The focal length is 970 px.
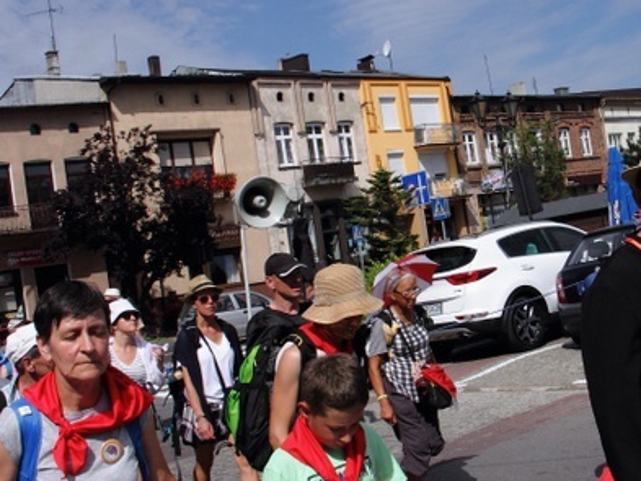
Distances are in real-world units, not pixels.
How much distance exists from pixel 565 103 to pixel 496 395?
46.8 meters

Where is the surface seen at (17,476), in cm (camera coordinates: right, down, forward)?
(-89, 70, 300)

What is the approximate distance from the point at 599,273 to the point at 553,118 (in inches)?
2101

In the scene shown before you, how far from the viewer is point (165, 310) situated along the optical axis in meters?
38.4

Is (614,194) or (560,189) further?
(560,189)

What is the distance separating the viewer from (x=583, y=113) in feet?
183

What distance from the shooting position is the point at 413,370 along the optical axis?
669 centimetres

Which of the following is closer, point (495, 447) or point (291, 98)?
point (495, 447)

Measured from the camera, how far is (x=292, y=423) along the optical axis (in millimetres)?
4476

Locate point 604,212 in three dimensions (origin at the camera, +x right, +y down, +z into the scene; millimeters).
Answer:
(10593, -1029, 35293)

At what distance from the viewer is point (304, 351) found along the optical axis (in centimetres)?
459

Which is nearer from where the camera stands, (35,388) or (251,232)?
(35,388)

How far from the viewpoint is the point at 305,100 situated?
4552 centimetres

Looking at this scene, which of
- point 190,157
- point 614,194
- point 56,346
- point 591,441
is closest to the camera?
point 56,346

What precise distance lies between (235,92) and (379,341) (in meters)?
37.6

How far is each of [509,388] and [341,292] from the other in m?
7.02

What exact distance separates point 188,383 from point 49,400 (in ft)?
14.3

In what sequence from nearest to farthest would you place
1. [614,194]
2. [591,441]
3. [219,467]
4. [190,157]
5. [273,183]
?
[591,441] < [219,467] < [273,183] < [614,194] < [190,157]

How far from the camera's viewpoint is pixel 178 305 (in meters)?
38.6

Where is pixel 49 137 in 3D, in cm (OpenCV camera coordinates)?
(-1055, -406, 3925)

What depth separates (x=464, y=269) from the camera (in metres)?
14.2

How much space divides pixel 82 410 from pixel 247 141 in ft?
134

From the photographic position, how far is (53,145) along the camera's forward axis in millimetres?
39210
